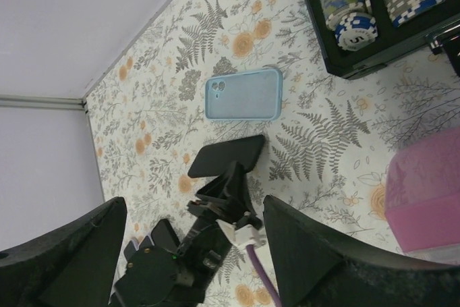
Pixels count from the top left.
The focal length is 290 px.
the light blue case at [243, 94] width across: 7.6 cm.
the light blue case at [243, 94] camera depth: 47.4 cm.
